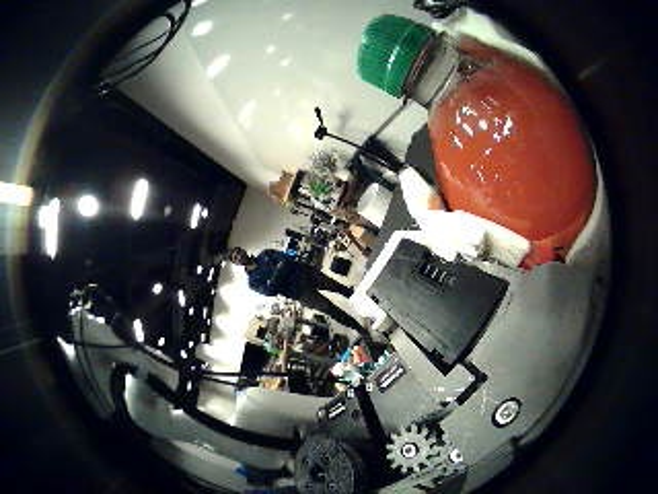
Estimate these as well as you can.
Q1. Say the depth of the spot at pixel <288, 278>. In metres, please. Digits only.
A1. 1.52

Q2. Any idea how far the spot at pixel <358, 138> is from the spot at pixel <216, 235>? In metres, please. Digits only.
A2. 5.25

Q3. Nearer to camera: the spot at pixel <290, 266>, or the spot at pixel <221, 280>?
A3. spot at pixel <290, 266>

